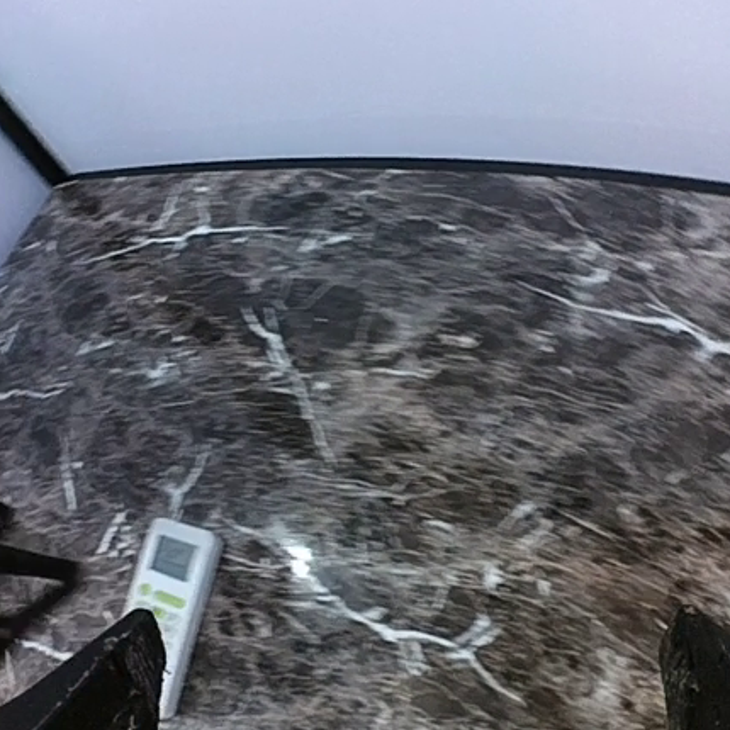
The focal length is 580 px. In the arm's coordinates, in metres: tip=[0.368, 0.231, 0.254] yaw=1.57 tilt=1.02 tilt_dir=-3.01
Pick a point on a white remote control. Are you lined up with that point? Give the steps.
White remote control: at (179, 557)
Where the gripper would land if lowered straight down: (508, 668)
Gap right in the image ≈ -0.217 m
Gap up in the image ≈ 0.070 m
Image right, in the arm's axes = (cos(yaw), sin(yaw)) = (cos(1.57), sin(1.57)) = (0.001, 1.000)
Image up, in the arm's axes = (-sin(yaw), cos(yaw)) = (-1.000, 0.001)
Move = gap right · image right + gap up · image up = -0.217 · (0.001, 1.000) + 0.070 · (-1.000, 0.001) = (-0.070, -0.217) m
Target = tip + move = (0.368, 0.231) + (-0.070, -0.217) = (0.298, 0.014) m
Length of the move = √((-0.070)² + (-0.217)²) = 0.228 m
Lined up (within 0.02 m)? 0.228 ≥ 0.02, so no
